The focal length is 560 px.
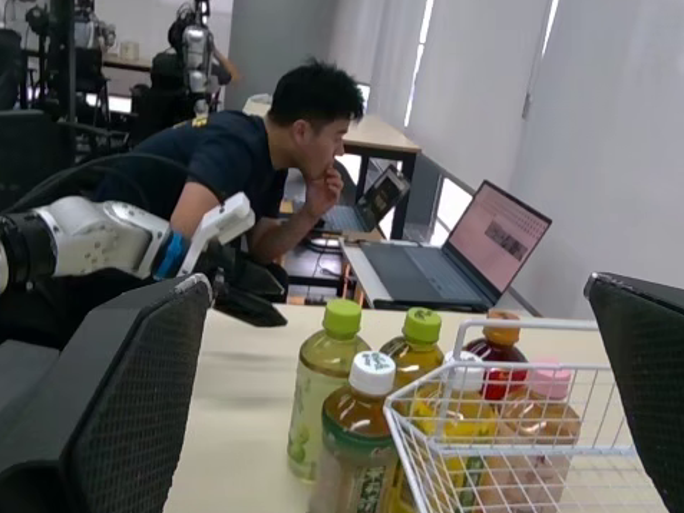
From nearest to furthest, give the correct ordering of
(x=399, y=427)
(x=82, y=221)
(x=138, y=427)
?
(x=138, y=427) < (x=399, y=427) < (x=82, y=221)

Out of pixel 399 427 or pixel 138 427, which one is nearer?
pixel 138 427

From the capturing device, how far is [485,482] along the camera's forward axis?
0.371 meters

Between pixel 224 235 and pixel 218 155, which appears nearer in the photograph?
pixel 224 235

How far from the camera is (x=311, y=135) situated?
1026mm

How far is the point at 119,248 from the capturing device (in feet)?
1.600

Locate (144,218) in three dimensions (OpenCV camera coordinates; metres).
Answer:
(-0.178, -0.034, 0.508)

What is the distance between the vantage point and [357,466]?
0.365m

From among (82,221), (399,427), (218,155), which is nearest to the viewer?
(399,427)

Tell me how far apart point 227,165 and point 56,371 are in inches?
37.63

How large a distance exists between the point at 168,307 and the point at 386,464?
315 millimetres

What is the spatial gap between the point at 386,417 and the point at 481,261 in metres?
0.957

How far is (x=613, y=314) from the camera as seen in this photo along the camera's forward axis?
9.4 cm

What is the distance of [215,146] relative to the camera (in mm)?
997

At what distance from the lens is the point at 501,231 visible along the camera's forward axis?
49.92 inches

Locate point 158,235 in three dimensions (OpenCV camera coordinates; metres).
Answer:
(-0.165, -0.019, 0.508)

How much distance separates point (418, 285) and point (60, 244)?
2.726 ft

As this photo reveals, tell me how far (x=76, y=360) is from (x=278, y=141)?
101.3 centimetres

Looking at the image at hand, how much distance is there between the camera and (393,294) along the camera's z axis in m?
1.120

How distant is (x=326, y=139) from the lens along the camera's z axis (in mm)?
1034

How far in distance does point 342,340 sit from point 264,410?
5.91 inches

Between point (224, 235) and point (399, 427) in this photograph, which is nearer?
point (399, 427)

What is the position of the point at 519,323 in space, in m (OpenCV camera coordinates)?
(0.138, 0.052, 0.433)
